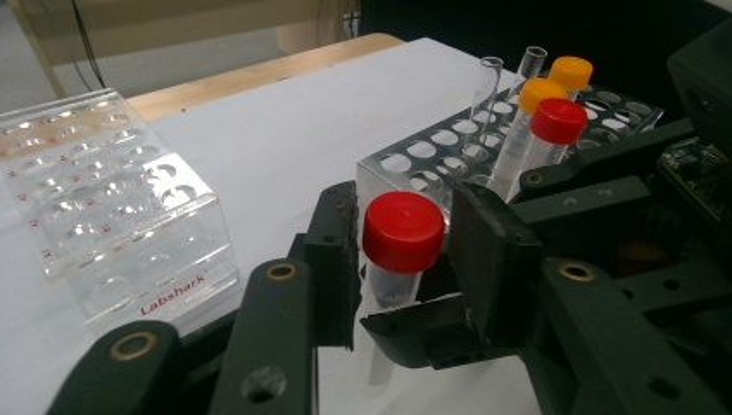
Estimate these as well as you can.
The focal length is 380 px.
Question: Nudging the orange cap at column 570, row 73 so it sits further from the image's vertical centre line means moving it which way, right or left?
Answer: right

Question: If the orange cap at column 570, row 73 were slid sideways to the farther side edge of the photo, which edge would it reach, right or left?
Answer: left

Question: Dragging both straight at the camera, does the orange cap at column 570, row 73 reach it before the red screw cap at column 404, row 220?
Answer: no

